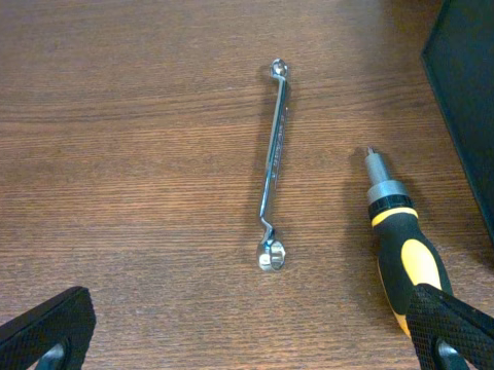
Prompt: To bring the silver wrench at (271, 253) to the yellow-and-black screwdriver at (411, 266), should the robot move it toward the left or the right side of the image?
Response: right

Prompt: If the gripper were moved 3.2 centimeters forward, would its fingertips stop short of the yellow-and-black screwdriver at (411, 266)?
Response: yep

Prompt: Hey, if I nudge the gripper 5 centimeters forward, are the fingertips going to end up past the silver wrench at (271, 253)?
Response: nope

